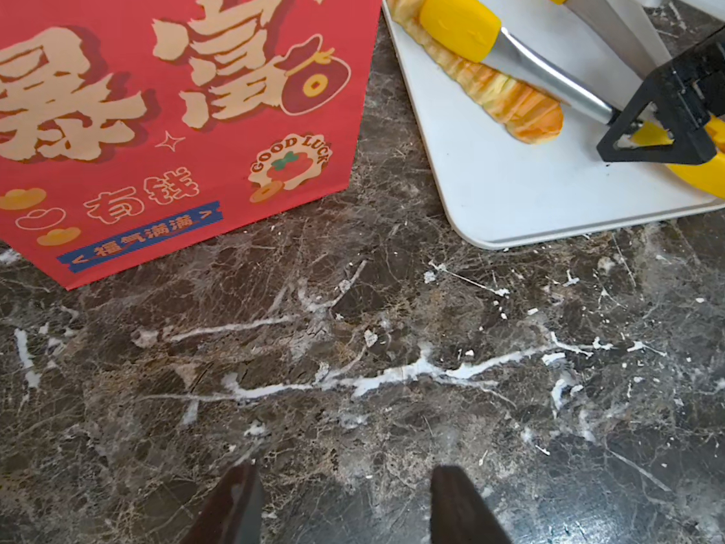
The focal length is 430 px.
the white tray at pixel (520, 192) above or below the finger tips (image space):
Above
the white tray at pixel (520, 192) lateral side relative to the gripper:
Right
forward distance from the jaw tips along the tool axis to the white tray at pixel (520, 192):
11 in
